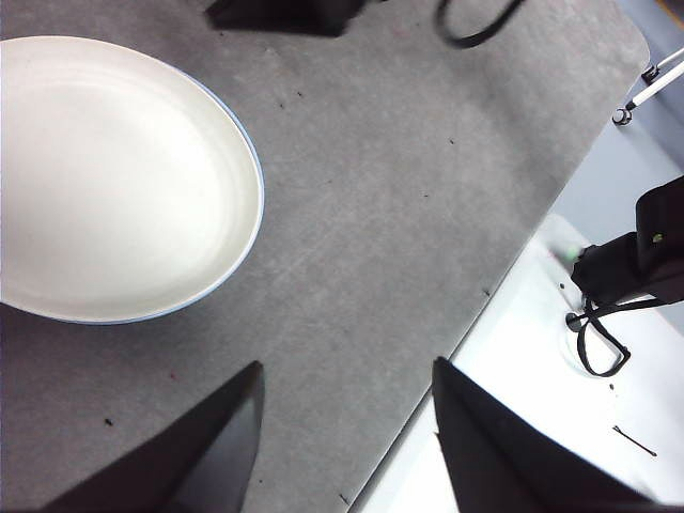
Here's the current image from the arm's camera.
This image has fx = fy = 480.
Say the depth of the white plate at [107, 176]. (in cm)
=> 31.8
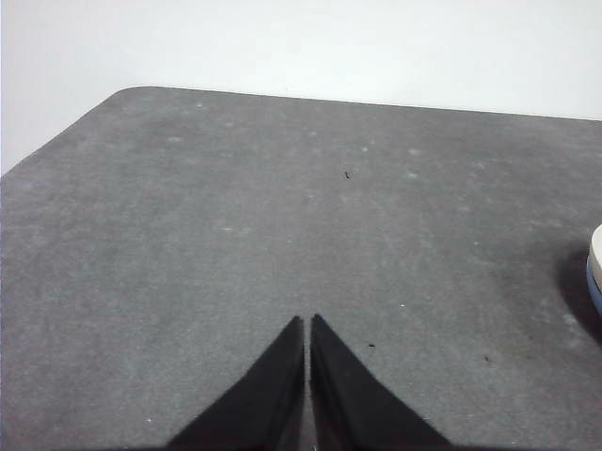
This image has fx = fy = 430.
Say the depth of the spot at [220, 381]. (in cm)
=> 24.1
